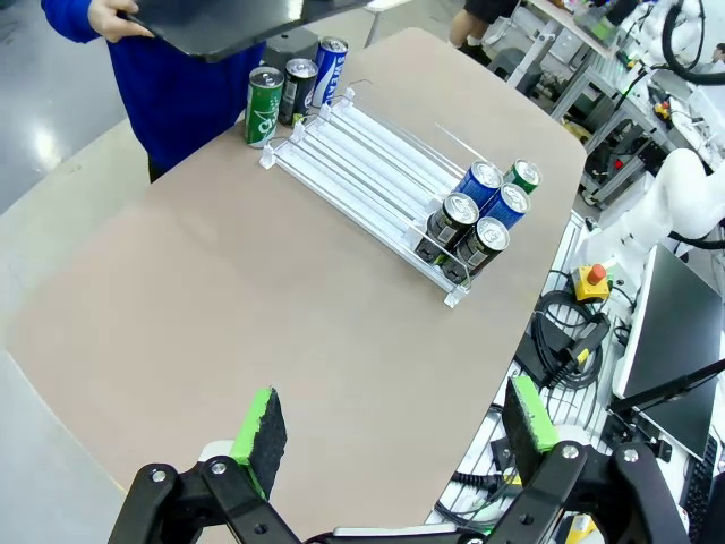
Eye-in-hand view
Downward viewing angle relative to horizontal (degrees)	58
